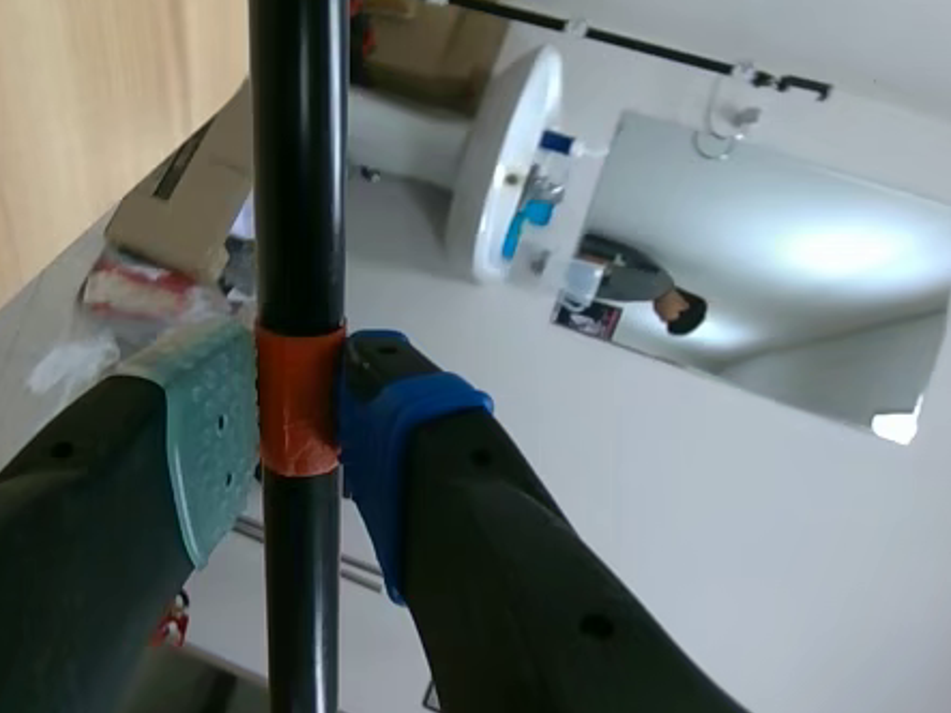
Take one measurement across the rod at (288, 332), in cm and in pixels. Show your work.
True size ≈ 1.2 cm
Endpoints: (258, 332), (344, 332)
Size in the image = 344 - 258 = 86 px
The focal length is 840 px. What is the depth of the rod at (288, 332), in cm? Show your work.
Distance from the camera = focal length * true size / size in the image = 840 * 1.2 / 86 = 11.7 cm
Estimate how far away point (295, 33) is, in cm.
10.2
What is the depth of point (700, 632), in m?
2.116
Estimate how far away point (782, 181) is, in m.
2.146
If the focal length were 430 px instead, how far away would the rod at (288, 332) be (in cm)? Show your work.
Distance from the camera = focal length * true size / size in the image = 430 * 1.2 / 86 = 6.0 cm
